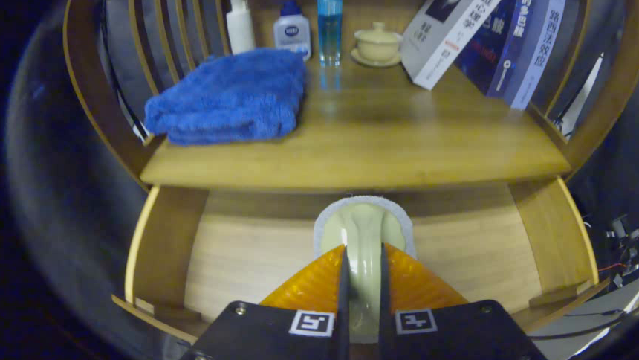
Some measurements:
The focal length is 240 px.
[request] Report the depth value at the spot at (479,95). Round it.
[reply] Roughly 29 cm.
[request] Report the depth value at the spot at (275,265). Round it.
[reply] Roughly 28 cm.
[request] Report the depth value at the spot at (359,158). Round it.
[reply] Roughly 23 cm.
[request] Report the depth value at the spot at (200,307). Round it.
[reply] Roughly 25 cm.
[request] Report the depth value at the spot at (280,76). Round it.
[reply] Roughly 24 cm.
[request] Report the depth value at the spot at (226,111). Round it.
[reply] Roughly 21 cm.
